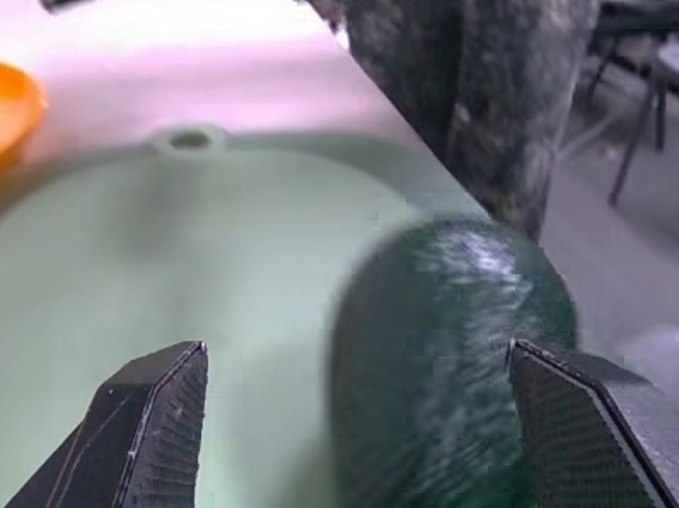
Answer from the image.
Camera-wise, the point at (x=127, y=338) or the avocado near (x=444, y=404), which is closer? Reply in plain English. Of the point at (x=127, y=338) and the avocado near (x=444, y=404), the camera is closer to the avocado near (x=444, y=404).
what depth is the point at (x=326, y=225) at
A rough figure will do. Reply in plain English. The distance from the camera to the point at (x=326, y=225) is 0.26 m.
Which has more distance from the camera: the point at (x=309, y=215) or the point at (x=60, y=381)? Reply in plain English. Of the point at (x=60, y=381) and the point at (x=309, y=215), the one with the larger depth is the point at (x=309, y=215).
